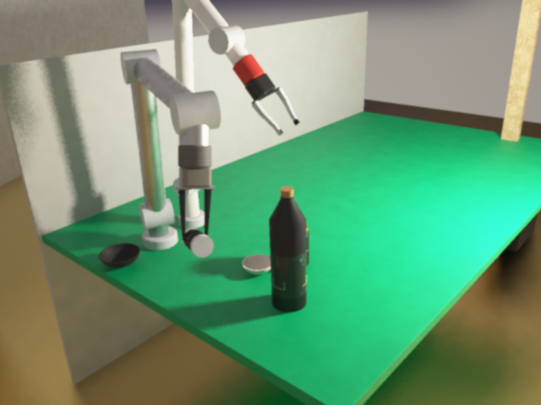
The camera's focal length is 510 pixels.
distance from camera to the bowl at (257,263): 1.47 m
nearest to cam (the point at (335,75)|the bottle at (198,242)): the bottle at (198,242)
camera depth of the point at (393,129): 2.67 m
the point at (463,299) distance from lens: 2.37 m
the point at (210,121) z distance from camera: 1.07 m
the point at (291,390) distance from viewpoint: 1.05 m
